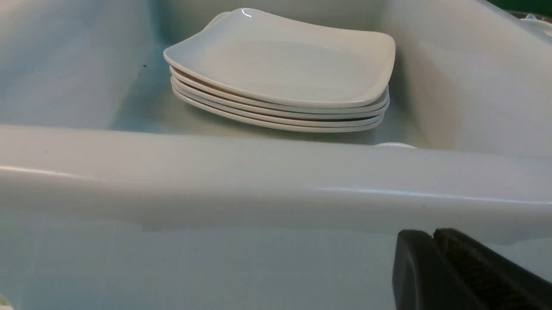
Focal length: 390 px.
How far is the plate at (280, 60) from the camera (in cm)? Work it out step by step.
True size ≈ 23.8 cm
Edge pixels: (183, 41), (388, 79)
Size in pixels = √((388 - 183)² + (79 - 41)²) = 208 px
Distance from the camera = focal length · true size / size in pixels = 390 · 23.8 / 208 = 44.6 cm
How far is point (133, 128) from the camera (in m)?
0.406
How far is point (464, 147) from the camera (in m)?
0.365
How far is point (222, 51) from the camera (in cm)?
45.4
